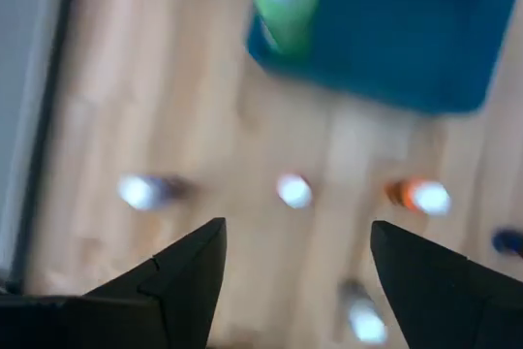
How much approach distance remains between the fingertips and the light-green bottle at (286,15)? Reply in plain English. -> The forward offset of the light-green bottle at (286,15) from the gripper's fingertips along the tool axis is 18.5 centimetres.
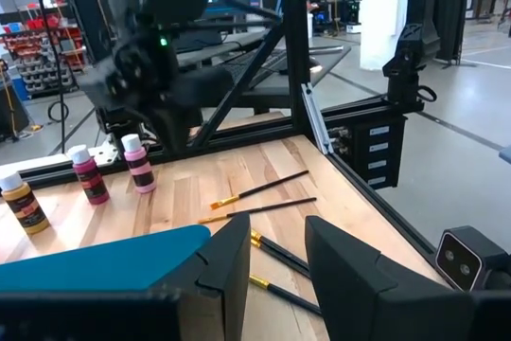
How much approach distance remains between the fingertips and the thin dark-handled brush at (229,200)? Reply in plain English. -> The forward offset of the thin dark-handled brush at (229,200) from the gripper's fingertips along the tool axis is 33.5 centimetres.
